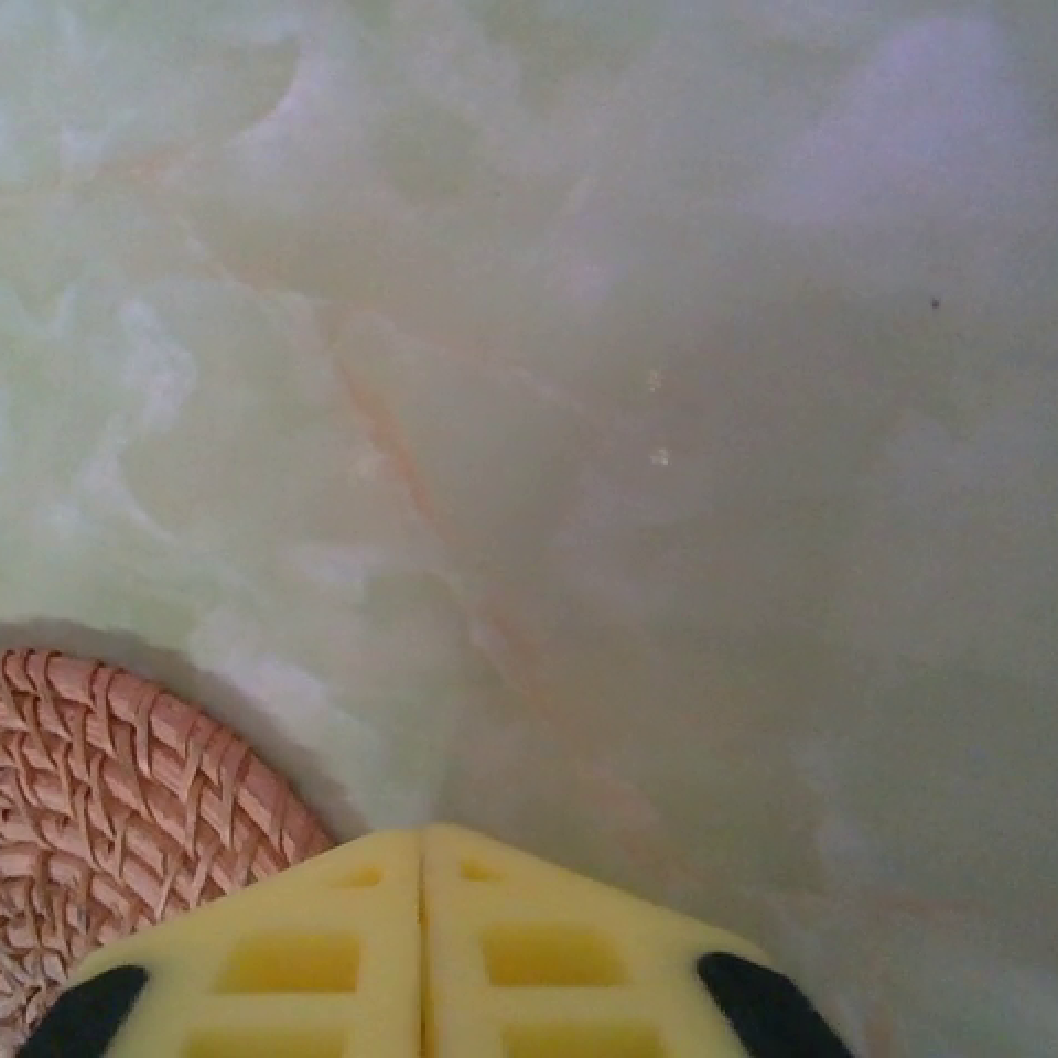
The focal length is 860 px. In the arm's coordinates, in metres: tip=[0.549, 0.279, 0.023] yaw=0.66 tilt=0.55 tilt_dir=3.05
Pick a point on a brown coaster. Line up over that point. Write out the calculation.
Brown coaster: at (34, 805)
Going straight down, the gripper lands at: (428, 859)
Error right in the picture ~ -0.054 m
Error up in the picture ~ 0.001 m
Picture right, in the arm's axes = (cos(yaw), sin(yaw)) = (cos(0.66), sin(0.66)) = (0.790, 0.613)
Picture up, in the arm's axes = (-sin(yaw), cos(yaw)) = (-0.613, 0.790)
Move = error right * picture right + error up * picture up = -0.054 * (0.790, 0.613) + 0.001 * (-0.613, 0.790) = (-0.043, -0.032) m
Target = tip + move = (0.549, 0.279) + (-0.043, -0.032) = (0.506, 0.247) m
Length of the move = sqrt((-0.043)**2 + (-0.032)**2) = 0.054 m
Lined up before moving (within 0.02 m)? 0.054 >= 0.02, so no
